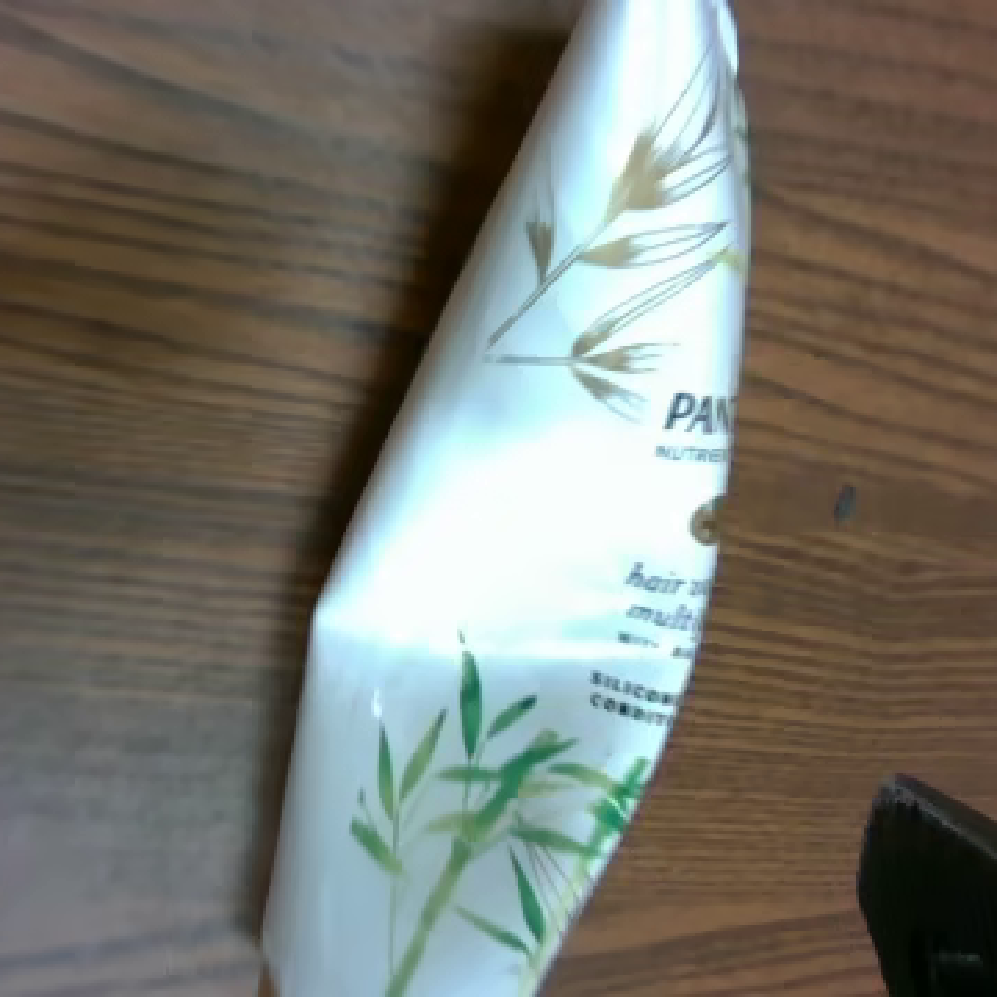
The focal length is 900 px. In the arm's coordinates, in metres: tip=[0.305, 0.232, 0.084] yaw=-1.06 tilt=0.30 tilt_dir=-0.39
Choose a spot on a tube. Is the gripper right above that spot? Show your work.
Tube: pixel (513, 605)
Going straight down, the gripper lands at: (346, 634)
Gap right in the image ~ 0.024 m
Gap up in the image ~ 0.007 m
Image right, in the arm's axes = (cos(yaw), sin(yaw)) = (cos(-1.06), sin(-1.06)) = (0.489, -0.872)
Image up, in the arm's axes = (-sin(yaw), cos(yaw)) = (0.872, 0.489)
Move = gap right * image right + gap up * image up = 0.024 * (0.489, -0.872) + 0.007 * (0.872, 0.489) = (0.018, -0.018) m
Goal = tip + move = (0.305, 0.232) + (0.018, -0.018) = (0.323, 0.214) m
Length of the move = sqrt(0.018**2 + (-0.018)**2) = 0.025 m
Lined up (within 0.02 m)? 0.025 >= 0.02, so no
